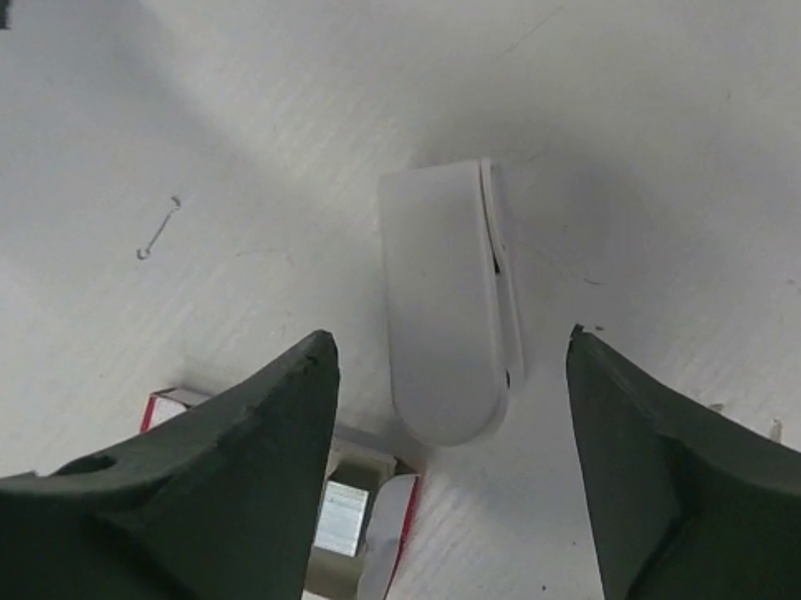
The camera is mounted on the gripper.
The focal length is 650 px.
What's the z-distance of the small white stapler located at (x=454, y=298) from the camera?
Close to 13.8cm.
